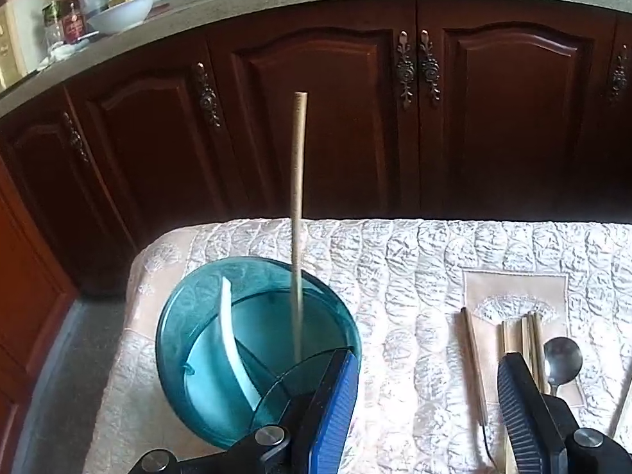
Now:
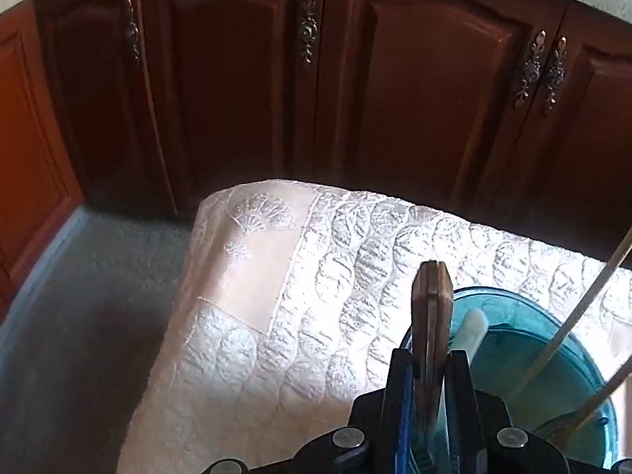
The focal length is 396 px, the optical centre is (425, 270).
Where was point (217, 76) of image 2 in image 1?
[152, 158]
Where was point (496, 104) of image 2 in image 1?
[388, 111]
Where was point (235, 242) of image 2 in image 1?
[145, 283]
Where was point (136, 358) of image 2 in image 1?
hidden
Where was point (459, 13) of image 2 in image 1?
[324, 42]
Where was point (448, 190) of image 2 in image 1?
[376, 199]
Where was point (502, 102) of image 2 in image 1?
[392, 108]
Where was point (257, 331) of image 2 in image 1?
hidden
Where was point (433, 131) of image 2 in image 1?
[342, 153]
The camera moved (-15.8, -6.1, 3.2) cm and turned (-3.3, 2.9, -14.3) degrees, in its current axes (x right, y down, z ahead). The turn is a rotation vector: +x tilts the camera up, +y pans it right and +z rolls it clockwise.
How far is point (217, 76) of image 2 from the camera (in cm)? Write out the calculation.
Same point in image 1: (152, 158)
Lens distortion: too large to triangulate
Depth by eye ≈ 63.9 cm
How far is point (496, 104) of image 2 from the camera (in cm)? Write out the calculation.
Same point in image 1: (388, 111)
Lens distortion: too large to triangulate
Depth by eye ≈ 68.4 cm
